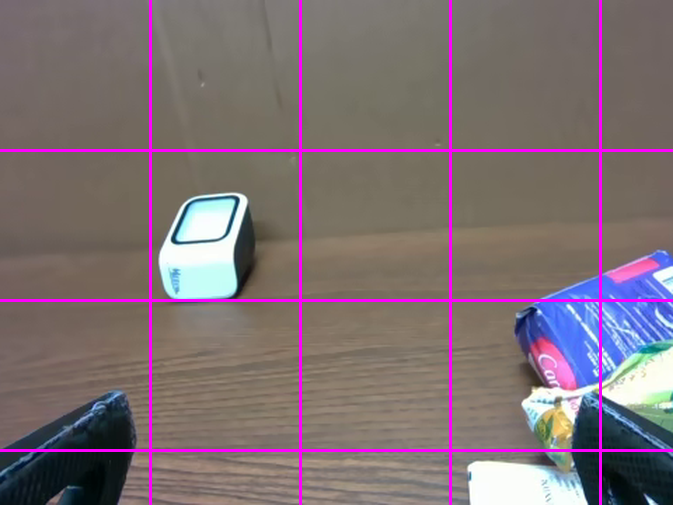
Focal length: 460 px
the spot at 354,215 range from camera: 640 mm
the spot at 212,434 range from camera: 341 mm
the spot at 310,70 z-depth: 568 mm
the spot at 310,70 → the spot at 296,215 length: 196 mm
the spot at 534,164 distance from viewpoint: 570 mm
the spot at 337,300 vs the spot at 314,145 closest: The spot at 337,300
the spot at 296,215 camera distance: 656 mm
